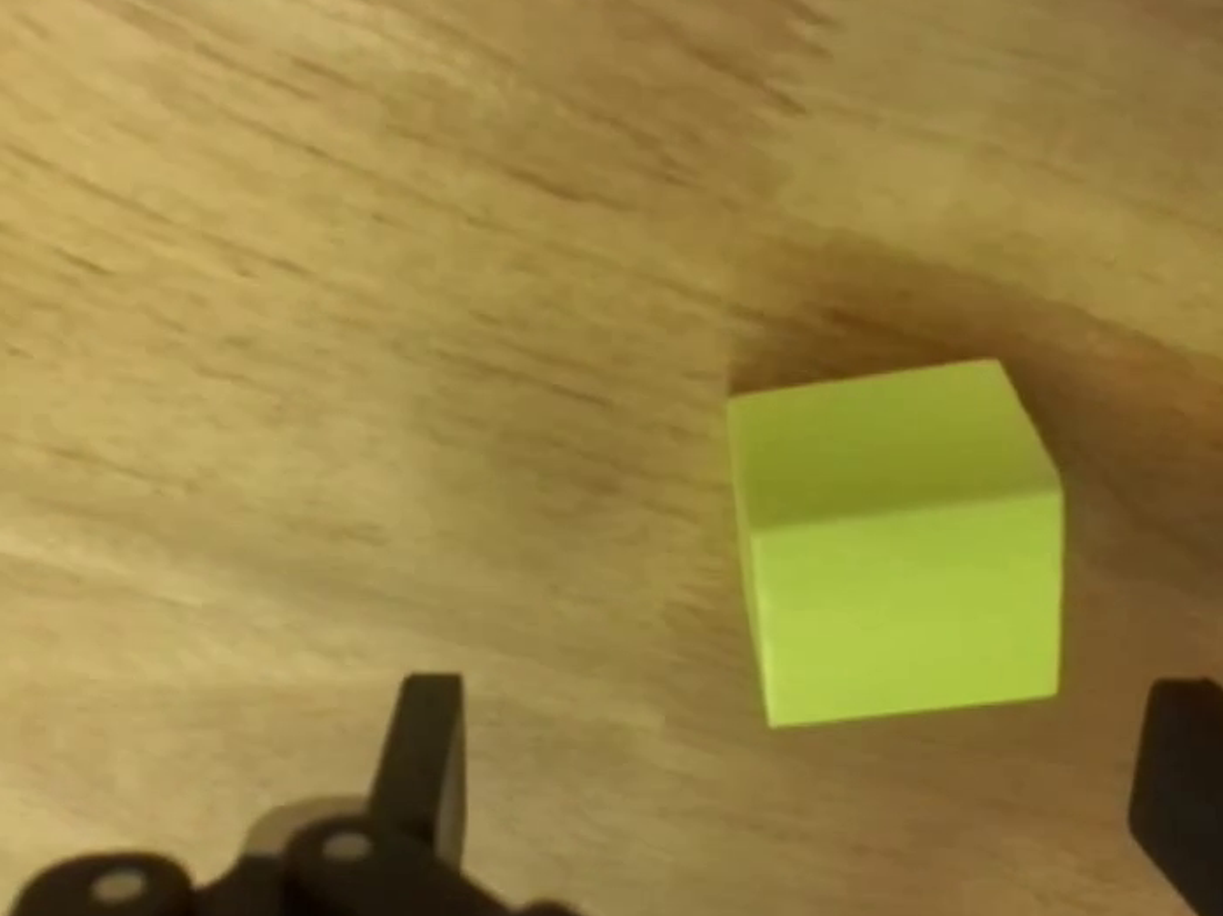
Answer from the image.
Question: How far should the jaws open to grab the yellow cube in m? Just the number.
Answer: 0.035

